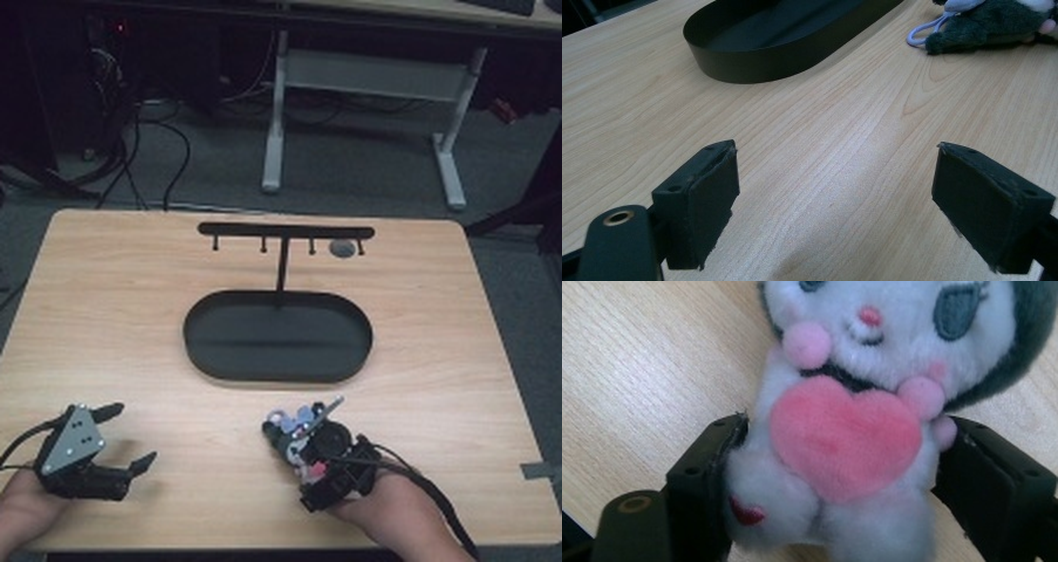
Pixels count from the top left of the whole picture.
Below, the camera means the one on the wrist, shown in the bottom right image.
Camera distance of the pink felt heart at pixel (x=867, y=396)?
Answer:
7.0 cm, roughly.
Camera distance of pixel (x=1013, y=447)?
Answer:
7.8 cm, roughly.
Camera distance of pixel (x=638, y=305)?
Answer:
11.4 cm, roughly.
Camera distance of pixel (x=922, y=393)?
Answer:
7.0 cm, roughly.
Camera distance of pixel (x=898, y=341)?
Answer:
7.0 cm, roughly.
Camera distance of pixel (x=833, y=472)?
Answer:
6.8 cm, roughly.
